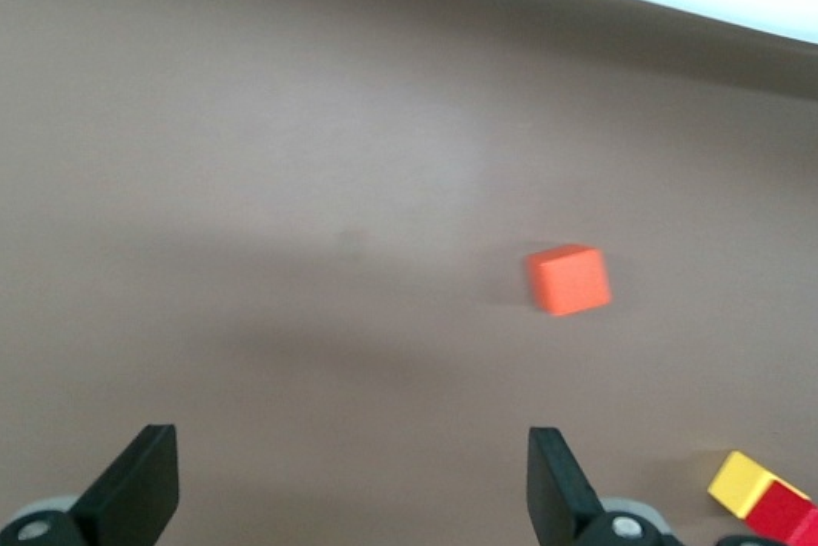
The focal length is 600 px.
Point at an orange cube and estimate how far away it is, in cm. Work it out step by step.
Location: (569, 282)
Opposite edges: (532, 288), (605, 270)
Apparent size = sqrt((605 - 532)**2 + (288 - 270)**2) = 75 px
Real size ~ 6.6 cm
Distance from the camera = focal length * real size / apparent size = 600 * 6.6 / 75 = 52.8 cm
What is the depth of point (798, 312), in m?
0.582
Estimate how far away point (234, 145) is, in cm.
53.4
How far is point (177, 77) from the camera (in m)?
0.528
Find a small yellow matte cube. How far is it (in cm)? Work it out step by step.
Location: (741, 482)
Opposite edges: (740, 518), (770, 472)
Apparent size = sqrt((770 - 740)**2 + (518 - 472)**2) = 55 px
Real size ~ 5.1 cm
Distance from the camera = focal length * real size / apparent size = 600 * 5.1 / 55 = 55.6 cm
